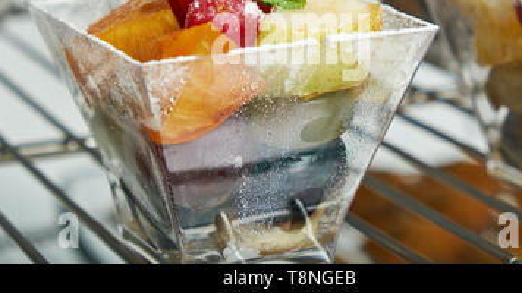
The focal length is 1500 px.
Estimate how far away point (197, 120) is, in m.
0.266
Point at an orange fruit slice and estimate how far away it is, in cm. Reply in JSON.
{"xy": [200, 85], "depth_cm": 26.1}
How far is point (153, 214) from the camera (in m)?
0.291
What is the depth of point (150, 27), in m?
0.278
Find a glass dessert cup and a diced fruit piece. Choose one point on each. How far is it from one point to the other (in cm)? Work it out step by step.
Glass dessert cup: at (245, 145), depth ≈ 27.5 cm
Diced fruit piece: at (320, 52), depth ≈ 26.5 cm
Gap across the image ≈ 2.2 cm
Depth gap = 27.5 - 26.5 = 1.0 cm
Straight-line distance = √(gap across the image² + depth gap²) = √(2.2² + 1.0²) = 2.4 cm
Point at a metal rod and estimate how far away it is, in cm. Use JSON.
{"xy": [491, 201], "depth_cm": 32.4}
